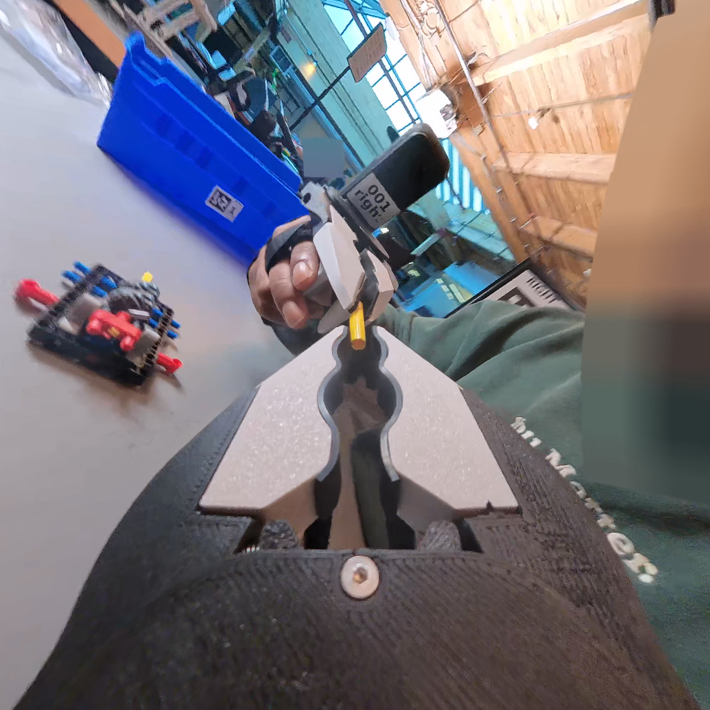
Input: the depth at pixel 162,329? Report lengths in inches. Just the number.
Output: 9.1
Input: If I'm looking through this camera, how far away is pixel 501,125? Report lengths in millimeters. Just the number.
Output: 4529
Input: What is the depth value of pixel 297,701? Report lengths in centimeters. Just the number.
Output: 3.8
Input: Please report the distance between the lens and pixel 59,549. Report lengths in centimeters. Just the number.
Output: 12.1
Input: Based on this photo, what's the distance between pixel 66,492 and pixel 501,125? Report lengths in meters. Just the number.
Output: 5.926
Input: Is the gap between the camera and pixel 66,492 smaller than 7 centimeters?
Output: no
